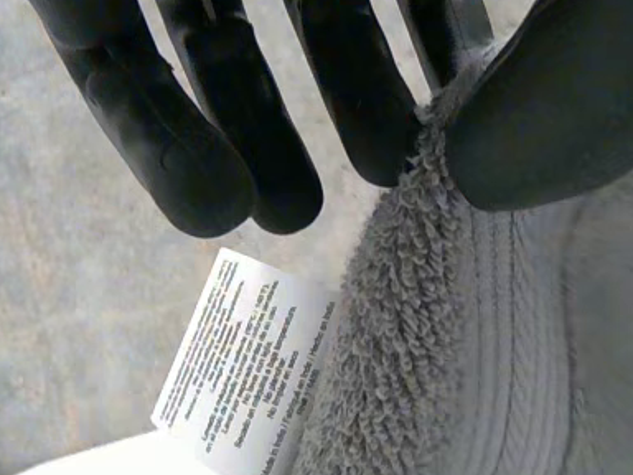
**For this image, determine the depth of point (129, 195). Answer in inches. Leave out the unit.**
25.2

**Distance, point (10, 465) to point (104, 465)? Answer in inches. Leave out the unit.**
4.3

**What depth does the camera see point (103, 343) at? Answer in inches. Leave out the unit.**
25.8

